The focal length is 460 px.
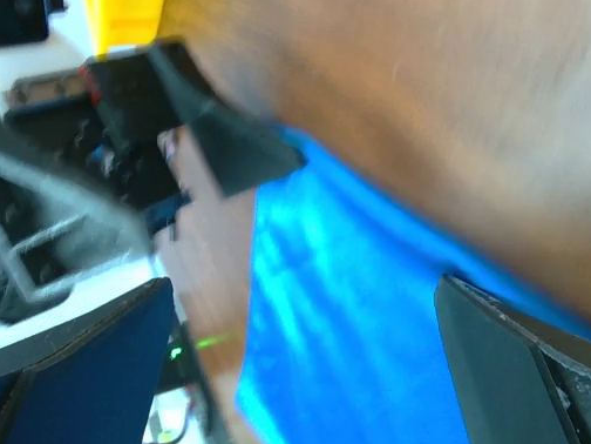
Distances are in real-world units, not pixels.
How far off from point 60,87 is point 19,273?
10.2cm

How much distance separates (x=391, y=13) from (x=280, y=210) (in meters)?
0.128

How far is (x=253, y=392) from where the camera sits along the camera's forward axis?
35.9cm

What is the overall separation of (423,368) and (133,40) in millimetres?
432

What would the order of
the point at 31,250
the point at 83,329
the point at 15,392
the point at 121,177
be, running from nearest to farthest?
the point at 15,392, the point at 83,329, the point at 31,250, the point at 121,177

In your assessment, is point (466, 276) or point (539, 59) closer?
point (539, 59)

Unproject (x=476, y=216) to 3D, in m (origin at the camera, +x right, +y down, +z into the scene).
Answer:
(0.055, -0.002, 0.138)

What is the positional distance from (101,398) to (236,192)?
0.580ft

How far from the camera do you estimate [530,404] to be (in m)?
0.086

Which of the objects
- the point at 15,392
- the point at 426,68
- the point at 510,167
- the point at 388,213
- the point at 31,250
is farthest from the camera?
the point at 31,250

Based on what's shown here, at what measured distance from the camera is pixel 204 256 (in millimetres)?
460

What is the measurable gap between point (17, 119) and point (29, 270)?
81 millimetres

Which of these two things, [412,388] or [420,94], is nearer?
[420,94]

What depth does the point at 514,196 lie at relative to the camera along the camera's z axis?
0.125 meters

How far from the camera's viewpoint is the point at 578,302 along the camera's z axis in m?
0.113

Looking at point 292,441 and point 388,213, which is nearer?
point 388,213

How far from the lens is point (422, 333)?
0.165 m

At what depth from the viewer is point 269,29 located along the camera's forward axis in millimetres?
244

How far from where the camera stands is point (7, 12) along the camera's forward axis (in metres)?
0.230

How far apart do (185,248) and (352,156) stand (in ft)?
1.254

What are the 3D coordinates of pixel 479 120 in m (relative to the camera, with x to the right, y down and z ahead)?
(0.053, -0.029, 0.132)

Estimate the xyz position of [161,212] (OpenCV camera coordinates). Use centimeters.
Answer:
(-7.7, -0.6, 26.8)

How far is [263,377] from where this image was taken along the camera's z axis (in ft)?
1.118
